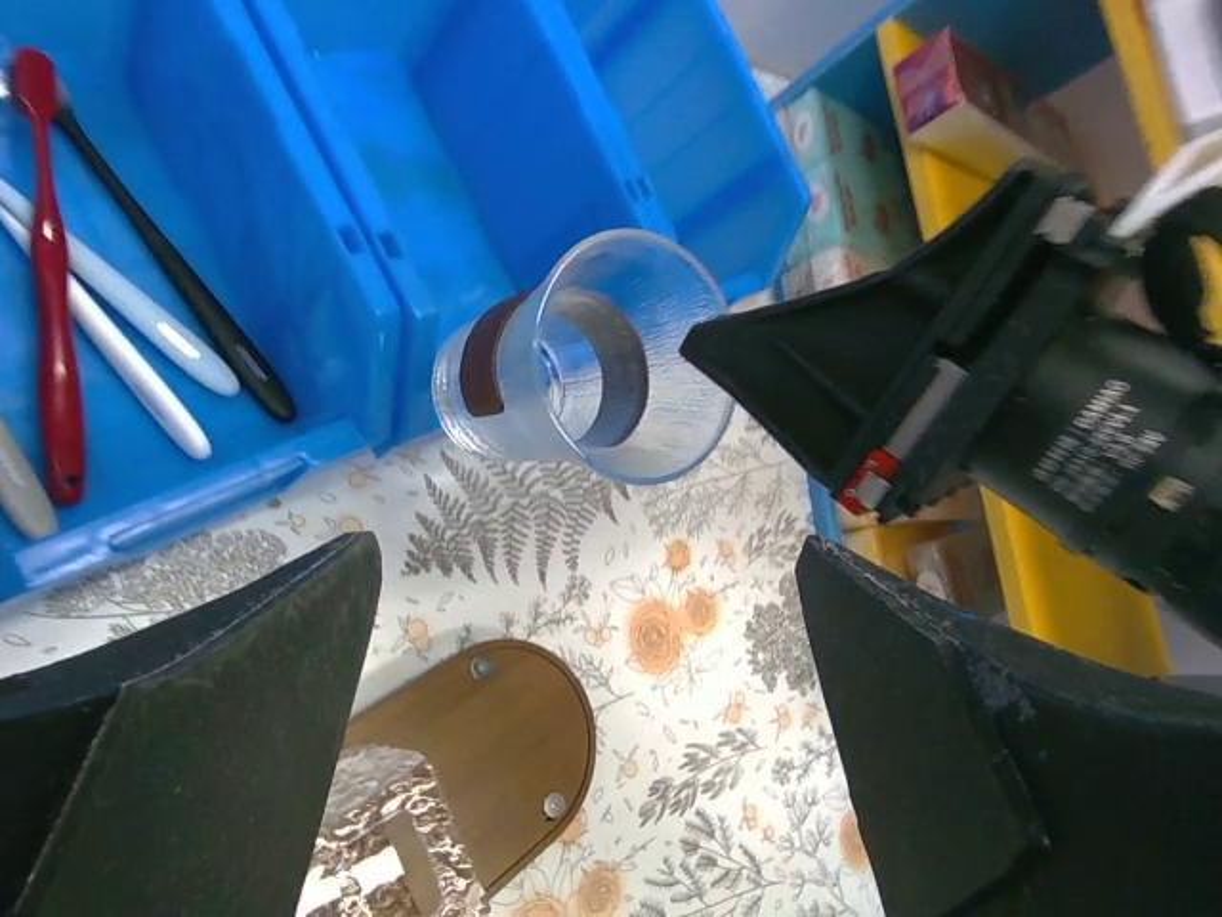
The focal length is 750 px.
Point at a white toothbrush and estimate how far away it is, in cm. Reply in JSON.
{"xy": [134, 304], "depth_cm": 31.5}
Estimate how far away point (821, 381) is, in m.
0.23
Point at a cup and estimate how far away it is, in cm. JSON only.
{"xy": [569, 371], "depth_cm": 28.6}
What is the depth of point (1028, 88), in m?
0.56
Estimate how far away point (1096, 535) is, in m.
0.18
